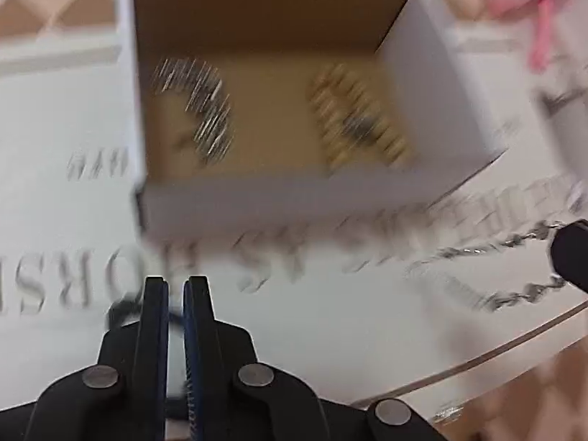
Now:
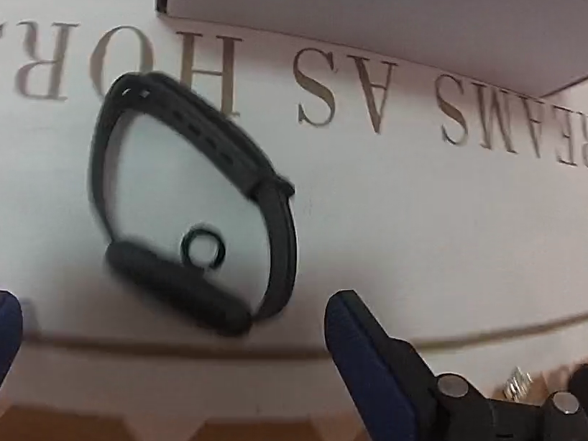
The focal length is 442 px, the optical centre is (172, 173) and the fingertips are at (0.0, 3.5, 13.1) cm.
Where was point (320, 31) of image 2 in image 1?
[251, 223]
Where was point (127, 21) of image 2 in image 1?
[124, 243]
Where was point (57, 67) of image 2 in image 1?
[85, 285]
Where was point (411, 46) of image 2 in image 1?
[317, 213]
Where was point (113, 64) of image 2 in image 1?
[120, 275]
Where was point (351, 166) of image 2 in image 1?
[286, 306]
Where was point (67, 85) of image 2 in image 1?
[94, 297]
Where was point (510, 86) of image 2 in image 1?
[405, 205]
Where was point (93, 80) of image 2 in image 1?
[110, 289]
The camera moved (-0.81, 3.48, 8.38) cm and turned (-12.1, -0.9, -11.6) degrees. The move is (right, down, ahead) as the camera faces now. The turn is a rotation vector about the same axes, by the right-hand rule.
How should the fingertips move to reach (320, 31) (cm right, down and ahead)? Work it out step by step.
Same point in image 1: (251, 223)
Lens distortion: too large to triangulate
Depth by eye ~ 13.9 cm
Right of the camera ~ 5.0 cm
Down from the camera ~ -4.8 cm
Offset = (right, down, depth) - fingertips = (5.0, -4.8, 13.9) - (0.0, 3.5, 13.1) = (5.0, -8.3, 0.8) cm
Between the fingers? no
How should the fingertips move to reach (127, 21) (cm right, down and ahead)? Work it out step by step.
Same point in image 1: (124, 243)
Lens distortion: too large to triangulate
Depth by eye ~ 14.2 cm
Right of the camera ~ -1.5 cm
Down from the camera ~ -5.1 cm
Offset = (right, down, depth) - fingertips = (-1.5, -5.1, 14.2) - (0.0, 3.5, 13.1) = (-1.5, -8.6, 1.1) cm
Between the fingers? no
